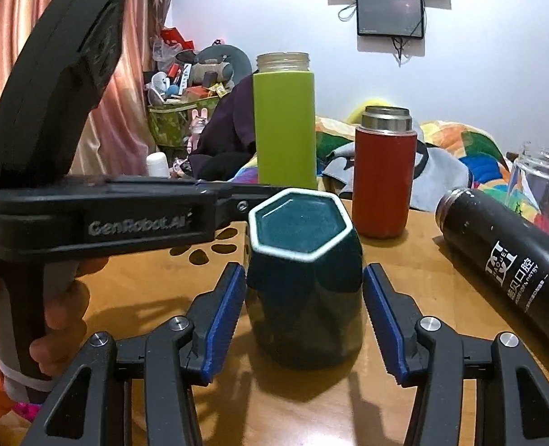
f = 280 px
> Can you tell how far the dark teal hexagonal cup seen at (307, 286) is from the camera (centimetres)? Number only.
11.0
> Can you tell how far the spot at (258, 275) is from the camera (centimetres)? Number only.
11.6
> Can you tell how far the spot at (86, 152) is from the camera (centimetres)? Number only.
144.5
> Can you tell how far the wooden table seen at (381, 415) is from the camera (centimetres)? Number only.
11.7
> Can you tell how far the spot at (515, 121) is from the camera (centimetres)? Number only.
115.0
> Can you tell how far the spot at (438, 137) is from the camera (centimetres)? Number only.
78.5
